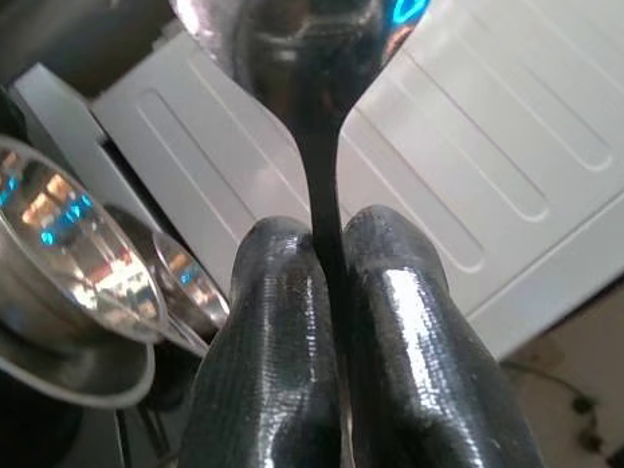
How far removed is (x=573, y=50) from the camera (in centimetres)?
56.2

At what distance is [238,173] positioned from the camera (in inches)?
23.68

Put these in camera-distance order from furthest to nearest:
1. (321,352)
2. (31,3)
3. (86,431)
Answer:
(31,3)
(86,431)
(321,352)

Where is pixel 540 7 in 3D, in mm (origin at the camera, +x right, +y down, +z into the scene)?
(243, -242, 571)

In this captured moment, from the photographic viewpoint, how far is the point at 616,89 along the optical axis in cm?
55.2

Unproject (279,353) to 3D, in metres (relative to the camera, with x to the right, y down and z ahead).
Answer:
(-0.004, 0.013, 0.061)

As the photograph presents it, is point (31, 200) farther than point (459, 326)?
Yes

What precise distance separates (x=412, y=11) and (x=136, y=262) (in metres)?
0.291

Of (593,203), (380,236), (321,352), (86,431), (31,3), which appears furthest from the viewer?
(593,203)

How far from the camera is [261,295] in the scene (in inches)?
2.78

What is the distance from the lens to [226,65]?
9.4cm

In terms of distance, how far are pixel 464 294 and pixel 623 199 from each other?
181 mm

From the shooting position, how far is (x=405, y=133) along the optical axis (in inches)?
22.67

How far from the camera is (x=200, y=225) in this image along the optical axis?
1.948ft

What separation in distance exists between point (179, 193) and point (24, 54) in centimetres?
24.3

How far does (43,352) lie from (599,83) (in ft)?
1.836

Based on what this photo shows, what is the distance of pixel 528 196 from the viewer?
0.552m

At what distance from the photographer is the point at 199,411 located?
6.1 centimetres

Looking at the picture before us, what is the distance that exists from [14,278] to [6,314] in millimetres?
20

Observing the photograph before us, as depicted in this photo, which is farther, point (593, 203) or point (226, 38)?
point (593, 203)

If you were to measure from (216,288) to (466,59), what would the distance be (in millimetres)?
361

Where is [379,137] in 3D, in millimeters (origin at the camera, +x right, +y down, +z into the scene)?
(72, -104, 579)
